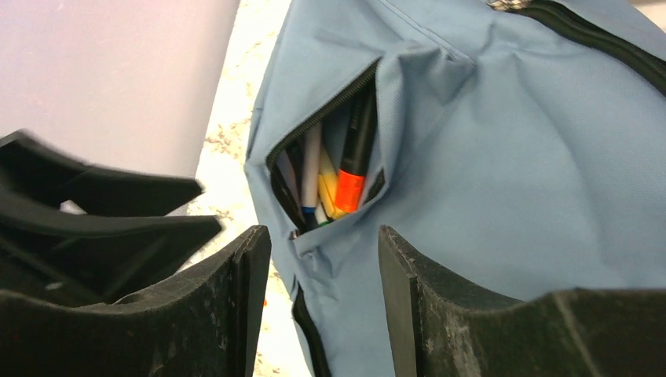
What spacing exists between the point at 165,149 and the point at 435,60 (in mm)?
620

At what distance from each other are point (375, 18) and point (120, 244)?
8.62 inches

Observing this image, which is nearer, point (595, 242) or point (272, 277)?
point (595, 242)

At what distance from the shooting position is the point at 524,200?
0.19 m

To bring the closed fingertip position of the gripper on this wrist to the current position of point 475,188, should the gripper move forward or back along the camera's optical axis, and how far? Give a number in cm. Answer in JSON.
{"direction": "forward", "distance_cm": 6.3}

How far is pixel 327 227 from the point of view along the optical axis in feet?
0.93

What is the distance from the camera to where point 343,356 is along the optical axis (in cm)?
30.0

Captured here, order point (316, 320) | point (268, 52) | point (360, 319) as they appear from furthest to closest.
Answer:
point (268, 52), point (316, 320), point (360, 319)

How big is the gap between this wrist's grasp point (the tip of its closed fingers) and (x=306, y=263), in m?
0.18

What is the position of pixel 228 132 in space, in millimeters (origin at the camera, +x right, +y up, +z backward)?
(-189, 104, -604)

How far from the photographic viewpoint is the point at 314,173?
1.020 ft

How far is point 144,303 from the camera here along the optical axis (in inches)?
2.64

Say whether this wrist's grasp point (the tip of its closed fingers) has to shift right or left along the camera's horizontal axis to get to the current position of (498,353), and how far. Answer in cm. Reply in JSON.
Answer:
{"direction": "right", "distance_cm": 2.7}

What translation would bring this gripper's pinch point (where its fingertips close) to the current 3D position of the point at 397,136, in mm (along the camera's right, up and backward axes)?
(46, 54, -74)

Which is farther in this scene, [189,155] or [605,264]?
[189,155]

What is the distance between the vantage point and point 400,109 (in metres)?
0.21

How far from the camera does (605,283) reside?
0.16 metres

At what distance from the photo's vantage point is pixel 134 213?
25.8 centimetres

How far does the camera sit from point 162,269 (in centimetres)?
21.9

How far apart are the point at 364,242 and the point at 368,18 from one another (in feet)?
0.58

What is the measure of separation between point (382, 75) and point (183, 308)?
17.7 centimetres

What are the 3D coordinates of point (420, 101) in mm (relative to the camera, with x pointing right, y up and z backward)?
(57, 59, -225)

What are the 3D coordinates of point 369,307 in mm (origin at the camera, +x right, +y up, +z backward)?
(29, -100, -290)

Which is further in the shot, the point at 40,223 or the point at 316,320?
the point at 316,320

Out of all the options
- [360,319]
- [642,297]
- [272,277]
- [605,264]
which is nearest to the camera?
[642,297]

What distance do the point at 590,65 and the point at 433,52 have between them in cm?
7.7

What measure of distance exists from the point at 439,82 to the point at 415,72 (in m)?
0.02
